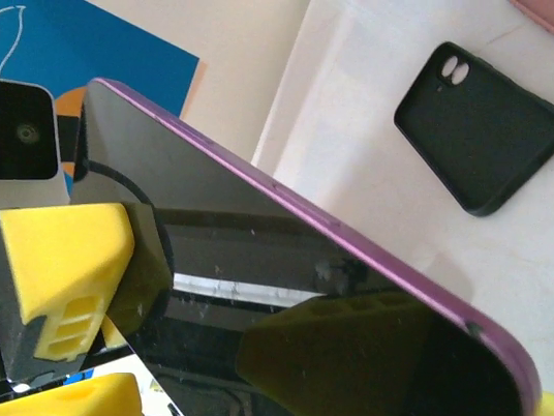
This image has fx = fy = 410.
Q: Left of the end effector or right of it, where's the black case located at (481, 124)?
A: right
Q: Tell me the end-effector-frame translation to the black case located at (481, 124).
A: 12.4 centimetres to the right; 2.4 centimetres up; 21.3 centimetres forward
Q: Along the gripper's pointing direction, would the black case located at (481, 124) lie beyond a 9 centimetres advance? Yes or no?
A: yes
